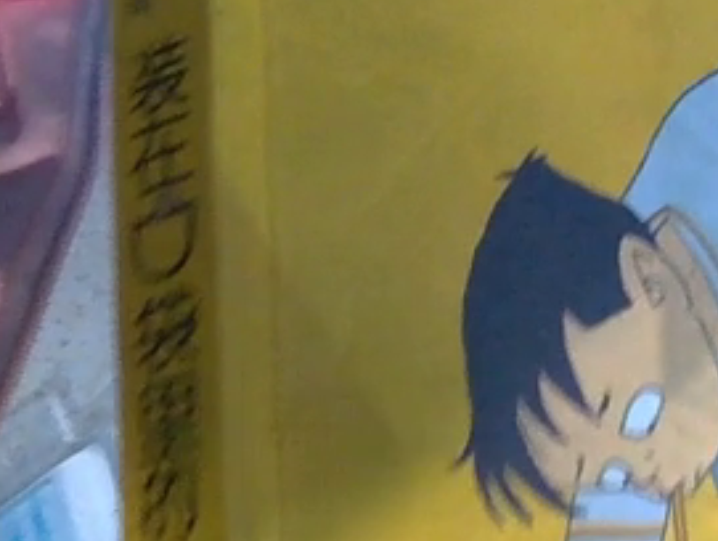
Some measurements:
What distance separates the spot at (157, 17) from the camera?
[1] 87 mm [2] 156 mm
-> 1
From this vantage point, how far off is the spot at (483, 343)?
[1] 101 mm [2] 213 mm [3] 446 mm
-> 1
Depth comparison between the spot at (671, 208) and the spot at (22, 41): which is farther?
[1] the spot at (22, 41) [2] the spot at (671, 208)
-> 1
Quick one: depth of the spot at (374, 444)?
[1] 66 mm [2] 96 mm
-> 2
Find the distance between the spot at (568, 141) and the camera.
[1] 49 mm [2] 106 mm [3] 11 mm [4] 23 mm
-> 2
